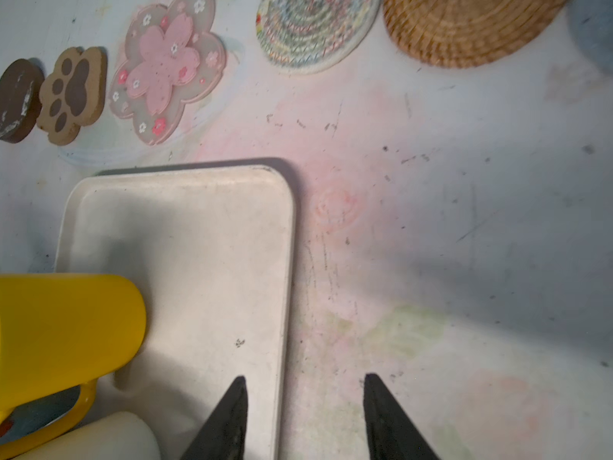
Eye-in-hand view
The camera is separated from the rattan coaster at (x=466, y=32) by 6.8 inches.
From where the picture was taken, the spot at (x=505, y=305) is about 5.8 inches away.
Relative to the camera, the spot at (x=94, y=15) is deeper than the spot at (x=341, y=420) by 6.6 inches.
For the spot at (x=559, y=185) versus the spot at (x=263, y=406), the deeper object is the spot at (x=263, y=406).
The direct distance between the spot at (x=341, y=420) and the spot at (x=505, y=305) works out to 4.7 inches.
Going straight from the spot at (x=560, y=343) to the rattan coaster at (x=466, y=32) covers 7.2 inches.
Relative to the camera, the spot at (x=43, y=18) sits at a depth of 15.0 inches.
